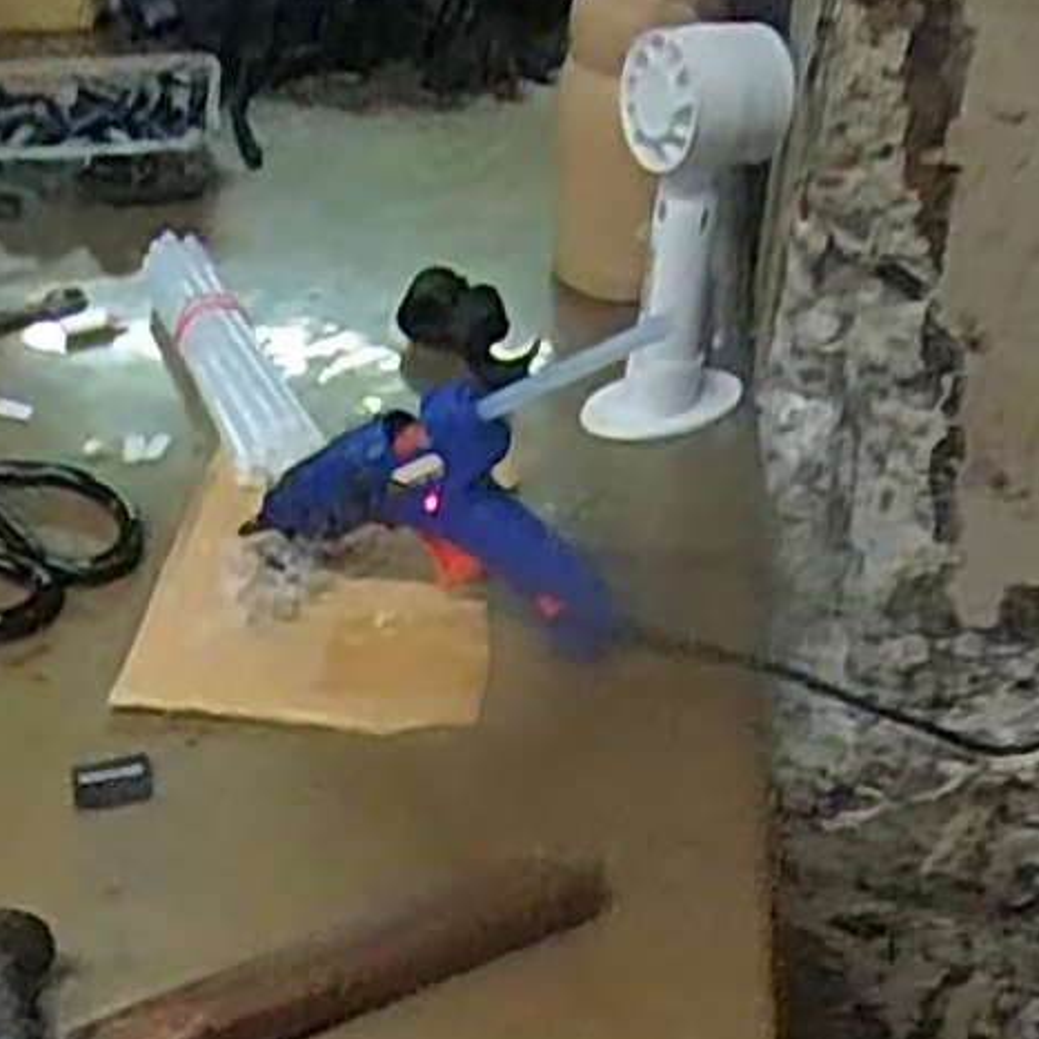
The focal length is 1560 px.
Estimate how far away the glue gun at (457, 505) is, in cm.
53.6
